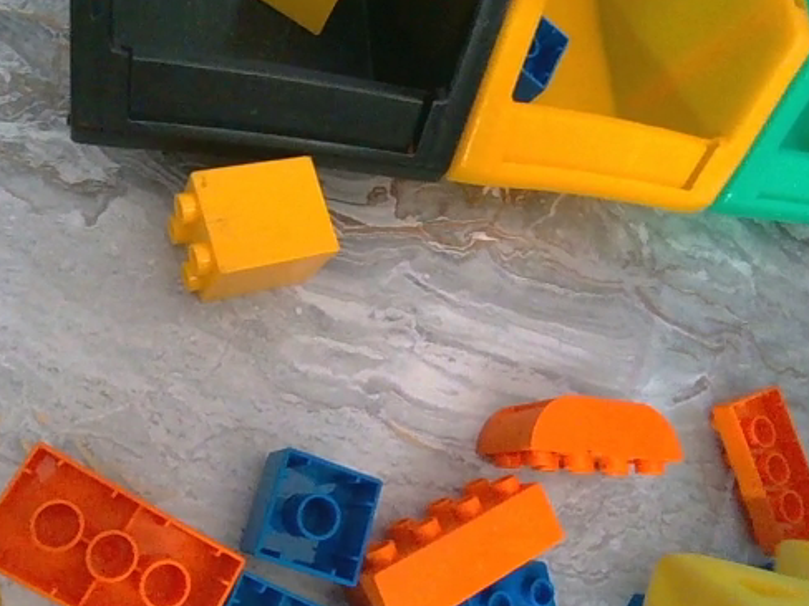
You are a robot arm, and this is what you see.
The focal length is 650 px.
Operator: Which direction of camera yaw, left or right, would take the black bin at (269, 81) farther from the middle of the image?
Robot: right
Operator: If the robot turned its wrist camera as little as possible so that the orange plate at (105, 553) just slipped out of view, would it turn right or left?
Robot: right
